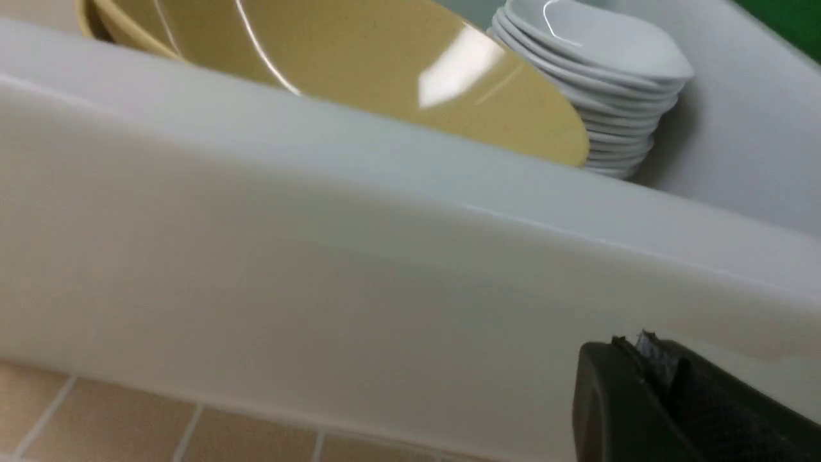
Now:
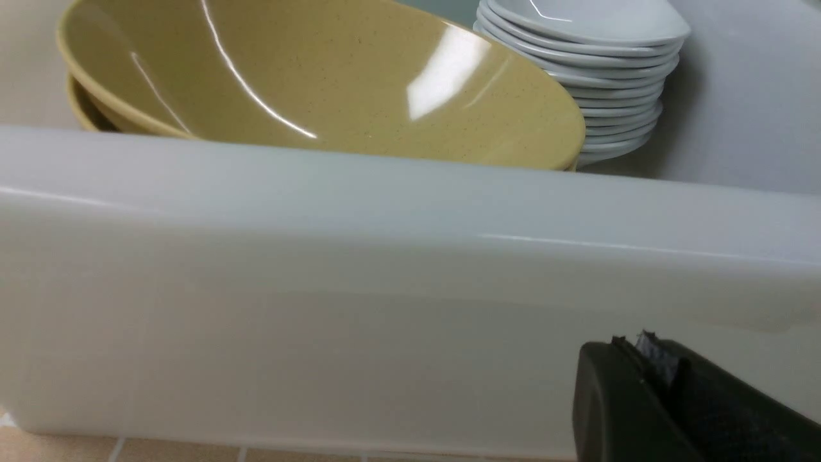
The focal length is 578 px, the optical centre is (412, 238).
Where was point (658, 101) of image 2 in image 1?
[651, 135]
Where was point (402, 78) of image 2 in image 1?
[414, 66]
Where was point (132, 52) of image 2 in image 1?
out of view
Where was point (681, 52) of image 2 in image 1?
[680, 93]
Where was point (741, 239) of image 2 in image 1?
[743, 261]
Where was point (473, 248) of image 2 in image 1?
[492, 224]
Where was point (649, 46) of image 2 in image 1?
[654, 81]
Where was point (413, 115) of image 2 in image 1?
[422, 103]
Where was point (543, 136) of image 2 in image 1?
[545, 146]
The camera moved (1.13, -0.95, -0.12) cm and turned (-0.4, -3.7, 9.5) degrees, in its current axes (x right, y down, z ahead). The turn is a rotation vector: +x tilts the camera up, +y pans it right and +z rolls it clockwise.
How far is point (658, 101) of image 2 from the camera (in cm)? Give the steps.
Same point in image 1: (651, 135)
Lens distortion: small
Without the rotation = (651, 135) rotated by (0.4, 3.7, -9.5) degrees = (675, 85)
Parallax in x = 675 - 658 = 17 px
Pixels from centre = 675 - 412 = 263 px
Depth = (focal length · move right - pixels from centre · move ahead) / parallax = (578 · 1.13 - 263 · (-0.12)) / 17 = (653.14 - (-31.56)) / 17 = 684.7 / 17 = 40.3 cm
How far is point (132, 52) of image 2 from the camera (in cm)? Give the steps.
Same point in image 1: out of view, so can't triangulate
Depth ≈ 26.9 cm
